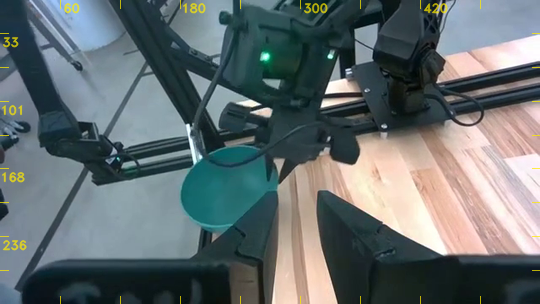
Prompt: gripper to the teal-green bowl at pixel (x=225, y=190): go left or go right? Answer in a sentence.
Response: In this image, the teal-green bowl at pixel (x=225, y=190) sits on the gripper's left.

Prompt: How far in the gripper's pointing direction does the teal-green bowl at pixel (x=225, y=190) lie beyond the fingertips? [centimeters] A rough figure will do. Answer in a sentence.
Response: The approach-axis offset between the TCP and the teal-green bowl at pixel (x=225, y=190) is 29cm.

